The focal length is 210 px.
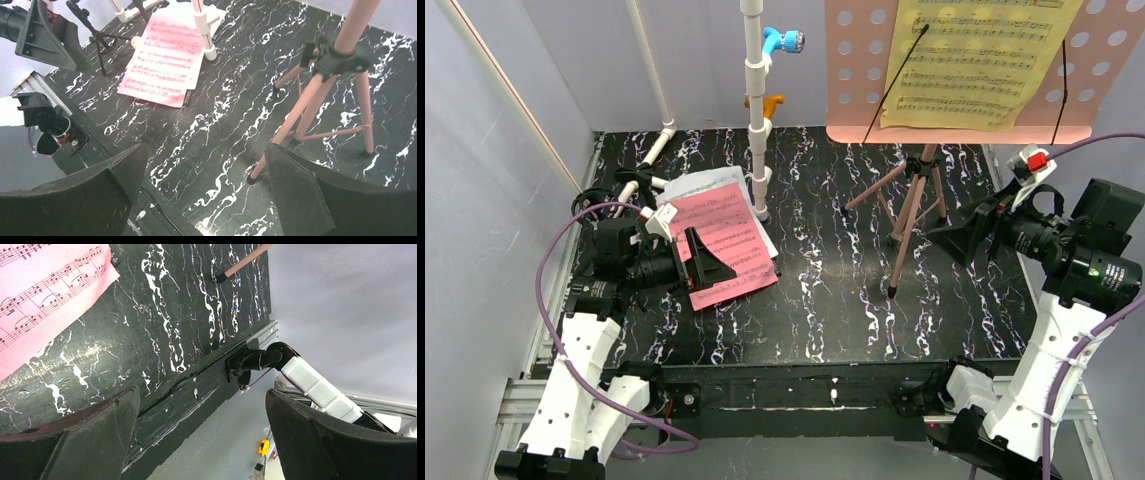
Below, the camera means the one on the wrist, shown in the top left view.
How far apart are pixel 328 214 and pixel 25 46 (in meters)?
0.480

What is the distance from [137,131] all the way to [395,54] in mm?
708

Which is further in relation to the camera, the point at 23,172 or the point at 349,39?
the point at 23,172

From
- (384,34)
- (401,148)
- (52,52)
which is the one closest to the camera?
(52,52)

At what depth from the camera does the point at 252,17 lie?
0.687 m

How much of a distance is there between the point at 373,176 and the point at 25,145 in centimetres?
94.4

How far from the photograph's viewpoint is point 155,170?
0.541 metres

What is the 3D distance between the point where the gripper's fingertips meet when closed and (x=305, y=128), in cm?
33.4

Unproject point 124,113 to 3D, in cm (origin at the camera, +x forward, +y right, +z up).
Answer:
(63.4, -25.1, 2.0)

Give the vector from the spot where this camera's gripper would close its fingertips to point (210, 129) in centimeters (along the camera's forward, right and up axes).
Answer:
(40.6, 0.7, -0.5)

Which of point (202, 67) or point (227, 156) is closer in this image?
point (227, 156)

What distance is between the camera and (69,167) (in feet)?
1.950

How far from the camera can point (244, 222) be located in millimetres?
452

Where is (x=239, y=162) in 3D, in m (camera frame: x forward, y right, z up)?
(0.506, 0.072, -0.100)

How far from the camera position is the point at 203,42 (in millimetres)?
577

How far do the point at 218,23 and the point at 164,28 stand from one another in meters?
0.174

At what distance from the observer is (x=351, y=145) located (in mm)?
472

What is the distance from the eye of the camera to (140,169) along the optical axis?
13.3cm

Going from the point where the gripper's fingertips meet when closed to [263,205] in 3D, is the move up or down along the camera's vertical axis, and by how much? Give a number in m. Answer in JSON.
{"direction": "down", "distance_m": 0.165}

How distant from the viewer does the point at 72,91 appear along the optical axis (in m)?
0.716

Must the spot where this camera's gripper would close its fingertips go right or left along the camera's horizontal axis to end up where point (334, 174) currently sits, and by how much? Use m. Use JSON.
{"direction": "right", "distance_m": 0.053}

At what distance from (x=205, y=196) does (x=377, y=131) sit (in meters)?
0.414

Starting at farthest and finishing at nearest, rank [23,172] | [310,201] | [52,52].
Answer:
[23,172] → [52,52] → [310,201]

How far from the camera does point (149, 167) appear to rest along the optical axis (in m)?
0.547

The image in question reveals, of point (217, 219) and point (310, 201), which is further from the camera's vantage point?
point (217, 219)

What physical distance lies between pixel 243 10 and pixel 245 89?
0.306 metres

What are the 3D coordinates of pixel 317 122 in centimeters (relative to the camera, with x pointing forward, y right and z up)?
(50.8, 25.9, -0.5)
